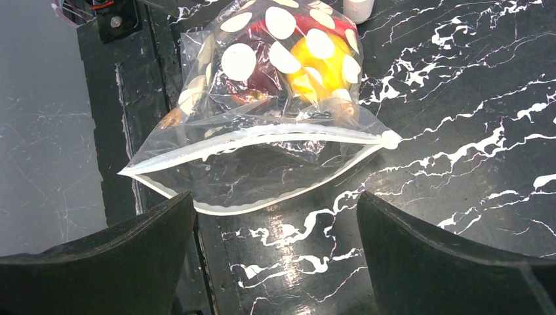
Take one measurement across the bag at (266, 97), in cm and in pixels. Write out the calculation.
Actual size: about 22.8 cm
Opposite edges: (140, 148), (362, 59)
Size in the image = sqrt((362 - 140)^2 + (148 - 59)^2) = 239 px
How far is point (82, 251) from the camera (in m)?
0.072
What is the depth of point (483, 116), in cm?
29.9
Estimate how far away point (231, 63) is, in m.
0.233
